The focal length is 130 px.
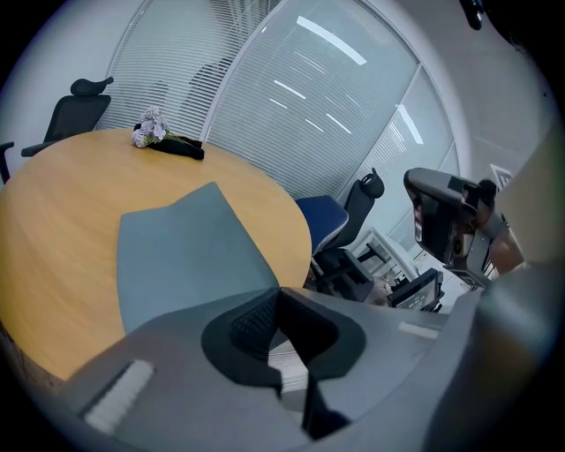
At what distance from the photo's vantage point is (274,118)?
70.3 centimetres

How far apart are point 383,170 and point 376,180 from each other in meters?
0.30

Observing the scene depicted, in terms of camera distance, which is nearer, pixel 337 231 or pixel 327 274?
pixel 337 231

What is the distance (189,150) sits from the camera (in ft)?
1.34

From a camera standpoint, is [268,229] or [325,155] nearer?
[268,229]

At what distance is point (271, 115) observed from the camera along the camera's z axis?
2.260ft

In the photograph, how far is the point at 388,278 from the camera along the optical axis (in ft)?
6.73

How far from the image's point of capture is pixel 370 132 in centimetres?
77.6

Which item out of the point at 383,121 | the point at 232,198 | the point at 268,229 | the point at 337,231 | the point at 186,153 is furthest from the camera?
the point at 383,121

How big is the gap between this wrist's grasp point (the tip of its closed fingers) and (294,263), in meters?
0.16

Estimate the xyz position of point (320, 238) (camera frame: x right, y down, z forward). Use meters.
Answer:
(0.201, 0.080, 0.613)

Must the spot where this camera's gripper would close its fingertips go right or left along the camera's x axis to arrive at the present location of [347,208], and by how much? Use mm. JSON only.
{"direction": "right", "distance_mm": 452}

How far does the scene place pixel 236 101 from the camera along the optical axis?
2.009 feet

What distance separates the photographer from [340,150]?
0.85 metres

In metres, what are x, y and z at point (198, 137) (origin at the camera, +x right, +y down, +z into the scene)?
(-0.506, -0.542, 0.686)

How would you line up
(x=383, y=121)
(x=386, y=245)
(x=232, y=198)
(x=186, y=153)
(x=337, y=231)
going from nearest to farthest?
(x=232, y=198)
(x=186, y=153)
(x=337, y=231)
(x=383, y=121)
(x=386, y=245)

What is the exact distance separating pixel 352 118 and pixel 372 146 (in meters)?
0.28

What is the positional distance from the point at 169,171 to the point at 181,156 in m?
0.15

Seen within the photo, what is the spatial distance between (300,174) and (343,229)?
20.55 inches

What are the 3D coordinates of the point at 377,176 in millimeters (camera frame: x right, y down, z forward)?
(755, -349, 839)

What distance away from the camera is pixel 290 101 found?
2.128 ft

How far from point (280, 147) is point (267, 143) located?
0.301 ft

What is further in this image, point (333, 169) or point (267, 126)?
point (333, 169)

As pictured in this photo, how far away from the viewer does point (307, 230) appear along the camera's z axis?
415mm

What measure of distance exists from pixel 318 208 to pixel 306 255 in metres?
0.53

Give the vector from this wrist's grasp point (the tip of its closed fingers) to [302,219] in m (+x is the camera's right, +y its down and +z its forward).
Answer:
(0.080, -0.063, 0.358)

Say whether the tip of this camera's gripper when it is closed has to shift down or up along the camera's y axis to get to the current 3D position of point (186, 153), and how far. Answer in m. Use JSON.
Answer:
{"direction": "up", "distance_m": 0.310}
